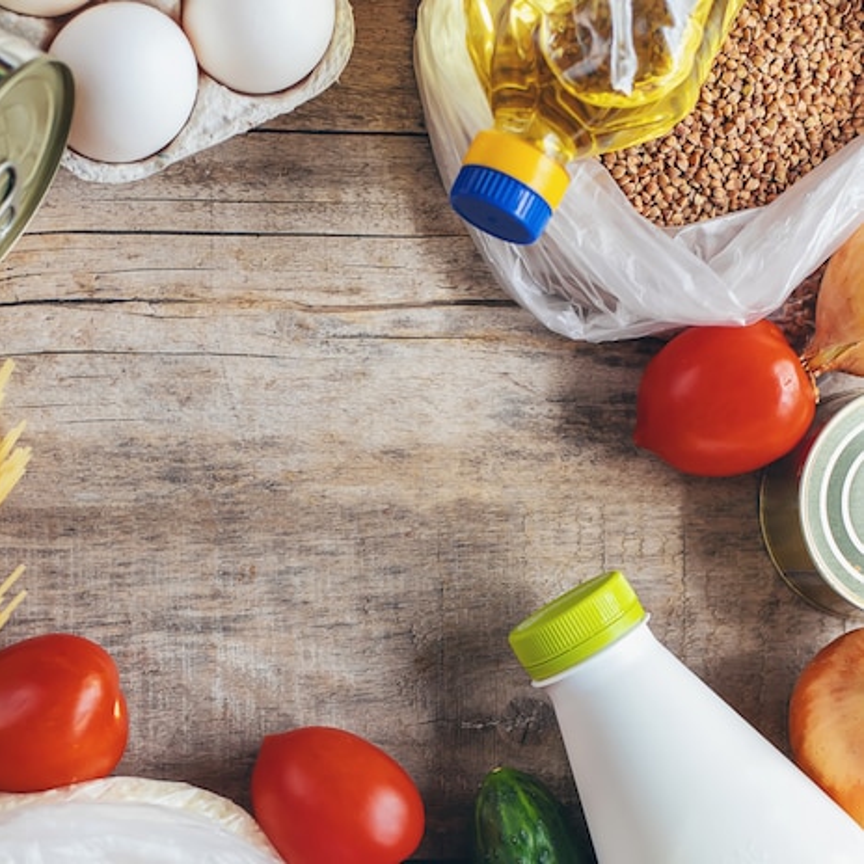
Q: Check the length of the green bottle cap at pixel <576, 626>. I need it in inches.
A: 1.7 inches
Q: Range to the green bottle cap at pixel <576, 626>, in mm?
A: 594 millimetres
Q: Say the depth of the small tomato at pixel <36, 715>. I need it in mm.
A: 583 millimetres
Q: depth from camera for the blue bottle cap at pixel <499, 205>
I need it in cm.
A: 55.7 centimetres
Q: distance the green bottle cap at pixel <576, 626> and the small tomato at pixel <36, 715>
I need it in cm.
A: 17.0 centimetres
